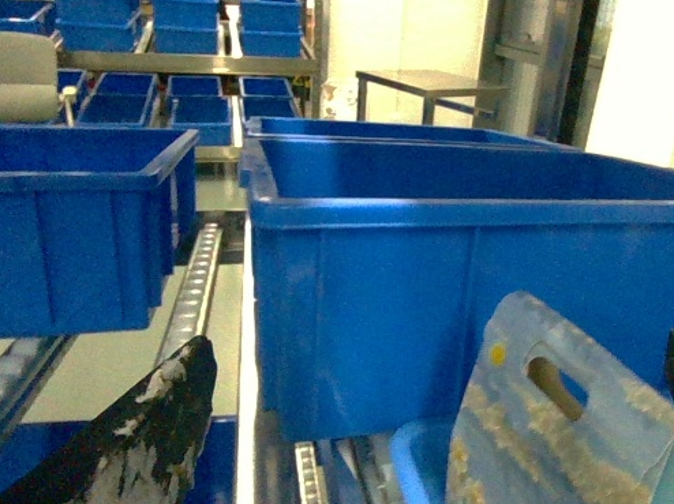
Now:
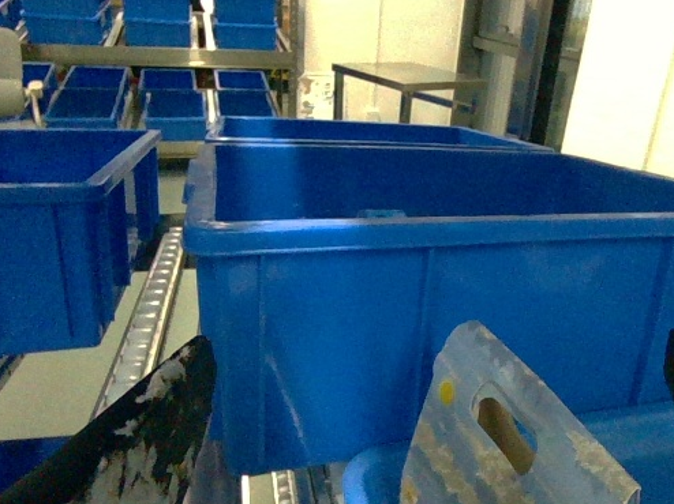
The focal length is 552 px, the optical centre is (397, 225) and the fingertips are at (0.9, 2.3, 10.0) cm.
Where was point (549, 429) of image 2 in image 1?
[600, 379]
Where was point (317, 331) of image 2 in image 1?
[370, 305]
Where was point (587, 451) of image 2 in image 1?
[637, 393]
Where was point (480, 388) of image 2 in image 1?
[531, 349]
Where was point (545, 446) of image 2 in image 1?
[596, 393]
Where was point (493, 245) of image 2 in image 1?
[534, 227]
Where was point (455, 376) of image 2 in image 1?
[506, 339]
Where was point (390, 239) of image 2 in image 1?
[440, 217]
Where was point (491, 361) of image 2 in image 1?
[541, 324]
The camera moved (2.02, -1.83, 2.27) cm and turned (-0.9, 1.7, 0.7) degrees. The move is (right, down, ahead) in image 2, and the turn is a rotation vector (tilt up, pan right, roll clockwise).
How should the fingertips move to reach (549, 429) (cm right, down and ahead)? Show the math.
Same point in image 1: (600, 379)
Lens distortion: small
Corrected for the turn = (600, 379) rotated by (0.9, -1.7, -0.7) degrees = (583, 366)
Shift in y = 366 - 429 = -63 px
Pixels from centre = 366 - 225 = 141 px
Depth = (focal length × move down - pixels from centre × move ahead) / shift = (552 × (-1.83) - 141 × 2.27) / (-63) = (-1010.16 - 320.07) / (-63) = -1330.23 / (-63) = 21.1 cm
Right of the camera = (x - centre x) × depth / focal length = (549 - 397) × 21.1 / 552 = 5.8 cm
Down from the camera = (y - centre y) × depth / focal length = (429 - 225) × 21.1 / 552 = 7.8 cm
Offset = (right, down, depth) - fingertips = (5.8, 7.8, 21.1) - (0.9, 2.3, 10.0) = (4.9, 5.5, 11.1) cm
Between the fingers? no
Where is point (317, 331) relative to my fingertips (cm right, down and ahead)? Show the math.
Same point in image 1: (370, 305)
Lens distortion: small
Corrected for the turn = (370, 305) rotated by (0.9, -1.7, -0.7) degrees = (355, 297)
Shift in x = 355 - 317 = 38 px
Pixels from centre = 355 - 397 = -42 px
Depth = (focal length × move right - pixels from centre × move ahead) / shift = (552 × 2.02 - (-42) × 2.27) / 38 = (1115.04 - (-95.34)) / 38 = 1210.38 / 38 = 31.9 cm
Right of the camera = (x - centre x) × depth / focal length = (317 - 397) × 31.9 / 552 = -4.6 cm
Down from the camera = (y - centre y) × depth / focal length = (331 - 225) × 31.9 / 552 = 6.1 cm
Offset = (right, down, depth) - fingertips = (-4.6, 6.1, 31.9) - (0.9, 2.3, 10.0) = (-5.5, 3.8, 21.9) cm
Between the fingers? no
